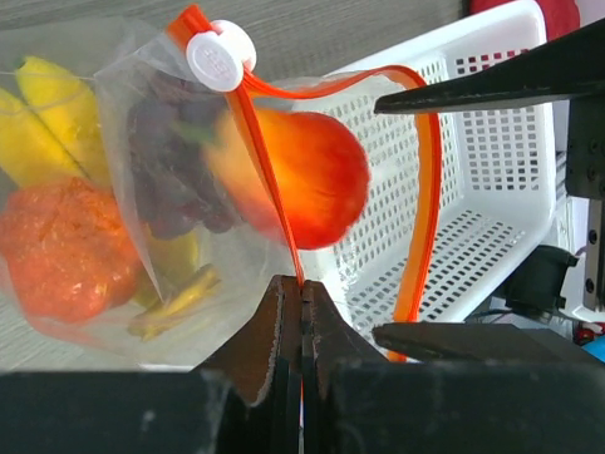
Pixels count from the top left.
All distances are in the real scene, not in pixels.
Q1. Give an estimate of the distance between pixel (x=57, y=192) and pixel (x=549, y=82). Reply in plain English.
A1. Around 23.8 centimetres, point to point.

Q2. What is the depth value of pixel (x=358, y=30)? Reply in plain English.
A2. 47.5 centimetres or so.

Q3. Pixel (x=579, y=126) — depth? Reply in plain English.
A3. 18.2 centimetres or so.

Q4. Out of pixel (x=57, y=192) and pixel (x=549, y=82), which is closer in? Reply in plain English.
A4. Pixel (x=549, y=82), by the look of it.

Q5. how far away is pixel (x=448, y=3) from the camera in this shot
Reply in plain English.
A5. It's roughly 55.4 centimetres from the lens.

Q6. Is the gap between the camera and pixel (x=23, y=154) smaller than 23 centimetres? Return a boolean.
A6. False

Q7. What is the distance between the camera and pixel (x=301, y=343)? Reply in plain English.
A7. Maybe 9.3 centimetres.

